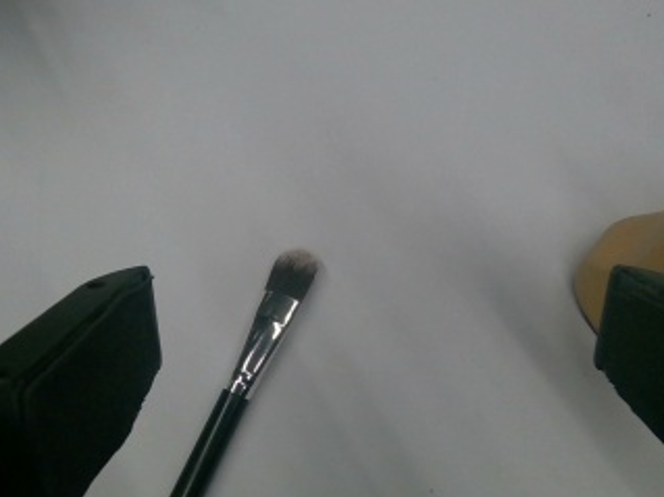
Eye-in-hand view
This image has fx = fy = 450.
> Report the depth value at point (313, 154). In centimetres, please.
Point (313, 154) sits about 24 cm away.
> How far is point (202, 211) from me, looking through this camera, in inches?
9 in or so.
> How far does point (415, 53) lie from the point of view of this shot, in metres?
It's roughly 0.26 m from the lens.
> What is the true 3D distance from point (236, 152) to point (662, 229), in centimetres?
Roughly 19 cm.
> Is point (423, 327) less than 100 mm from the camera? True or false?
False
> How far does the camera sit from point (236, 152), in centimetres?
It's 23 cm away.
